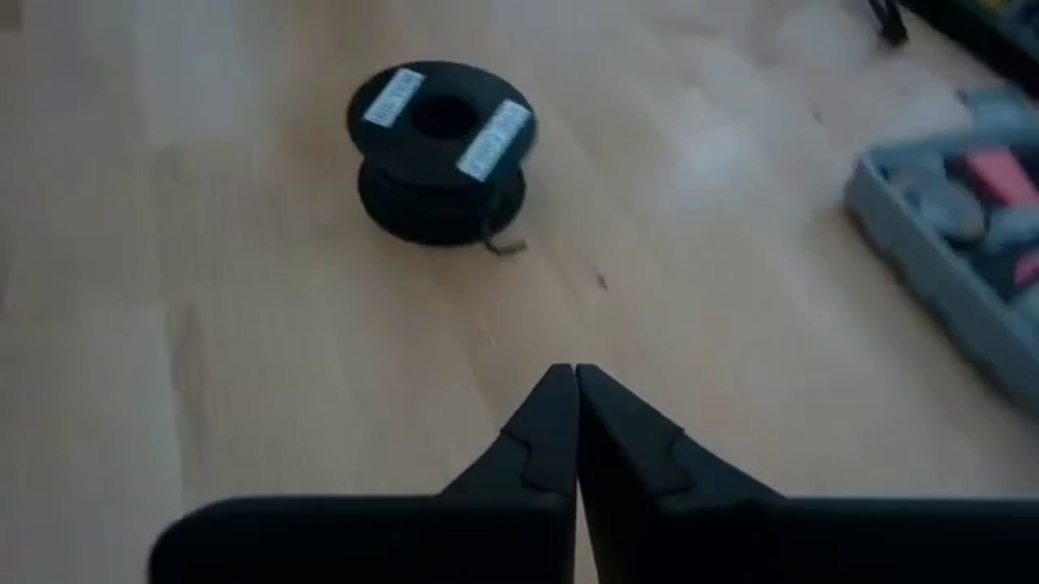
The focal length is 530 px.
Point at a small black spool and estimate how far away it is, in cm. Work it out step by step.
Position in the image: (442, 124)
Opposite edges: (428, 244), (448, 62)
Size in pixels = sqrt((448 - 428)**2 + (244 - 62)**2) = 183 px
Actual size ~ 7.3 cm
Depth = focal length * actual size / size in pixels = 530 * 7.3 / 183 = 21.1 cm
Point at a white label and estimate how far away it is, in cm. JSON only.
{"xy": [489, 146], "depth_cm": 18.5}
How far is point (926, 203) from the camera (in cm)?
22.7
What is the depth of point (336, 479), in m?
0.149
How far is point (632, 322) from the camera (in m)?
0.192
